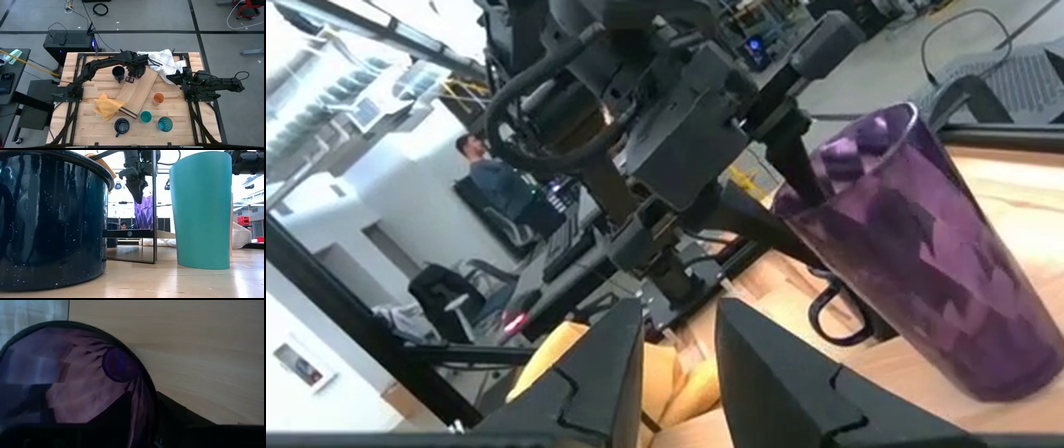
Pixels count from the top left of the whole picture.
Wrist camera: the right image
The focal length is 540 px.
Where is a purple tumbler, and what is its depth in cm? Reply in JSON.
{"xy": [940, 257], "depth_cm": 27.0}
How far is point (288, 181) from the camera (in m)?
4.599
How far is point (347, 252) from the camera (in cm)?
471.1
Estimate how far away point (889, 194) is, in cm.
25.9
